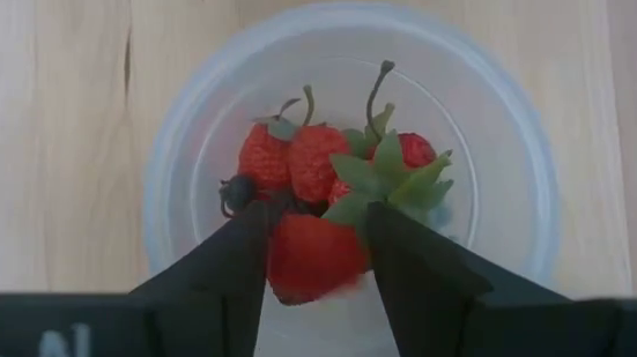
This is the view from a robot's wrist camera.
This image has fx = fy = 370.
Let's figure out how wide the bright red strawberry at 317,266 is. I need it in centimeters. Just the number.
2.6
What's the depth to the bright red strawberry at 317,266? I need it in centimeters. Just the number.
10.0
